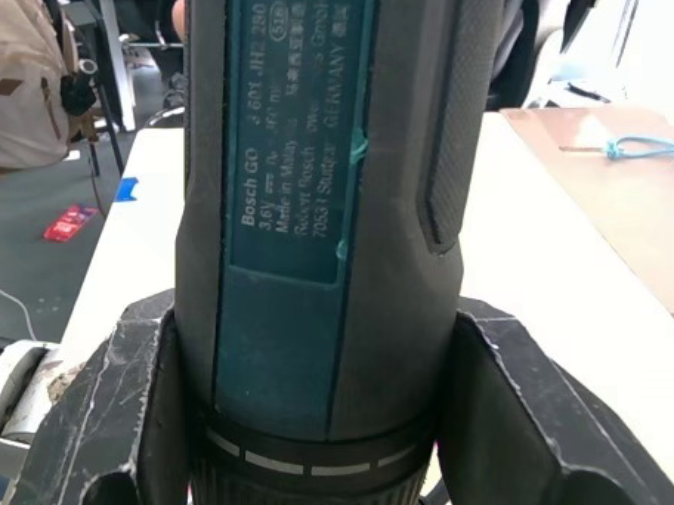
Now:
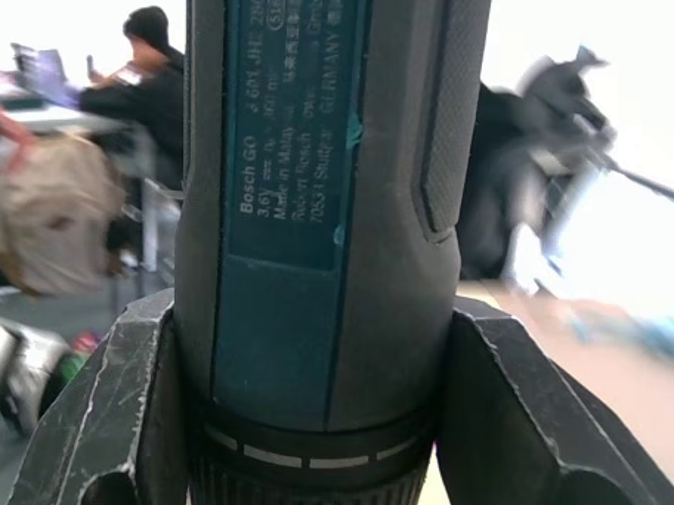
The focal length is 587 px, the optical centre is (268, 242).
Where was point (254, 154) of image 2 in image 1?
moved
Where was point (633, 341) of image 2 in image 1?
out of view
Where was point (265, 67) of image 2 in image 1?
moved
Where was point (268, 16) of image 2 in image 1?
moved
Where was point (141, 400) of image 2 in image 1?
on the gripper
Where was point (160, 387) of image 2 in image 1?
on the gripper
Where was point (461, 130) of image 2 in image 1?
on the gripper
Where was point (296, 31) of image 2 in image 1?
moved
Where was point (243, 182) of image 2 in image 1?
moved
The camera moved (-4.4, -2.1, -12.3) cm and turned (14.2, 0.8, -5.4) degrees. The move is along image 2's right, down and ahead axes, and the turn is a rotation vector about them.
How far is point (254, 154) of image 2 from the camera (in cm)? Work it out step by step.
In image 1: it moved, so can't triangulate
Depth by eye ≈ 6.3 cm
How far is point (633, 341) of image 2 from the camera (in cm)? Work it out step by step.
In image 1: out of view, so can't triangulate
Depth by eye ≈ 68.2 cm
